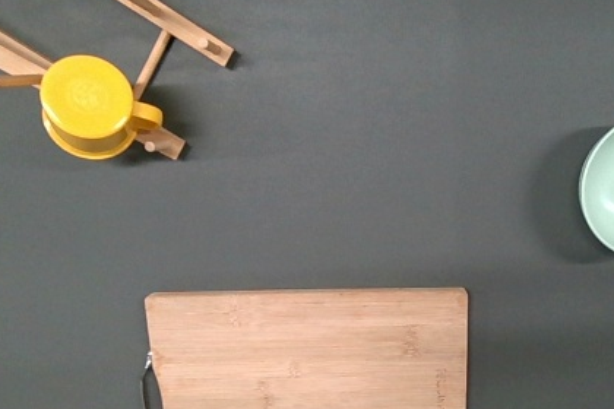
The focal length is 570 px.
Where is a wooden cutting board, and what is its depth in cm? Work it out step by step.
Position in the image: (300, 393)
Edges: (161, 393), (465, 393)
Size in the image = 465 - 161 = 304 px
Actual size ~ 32.5 cm
Depth = focal length * actual size / size in the image = 570 * 32.5 / 304 = 60.9 cm
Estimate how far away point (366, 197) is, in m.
0.566
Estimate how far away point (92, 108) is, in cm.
44.6
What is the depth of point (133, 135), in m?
0.501
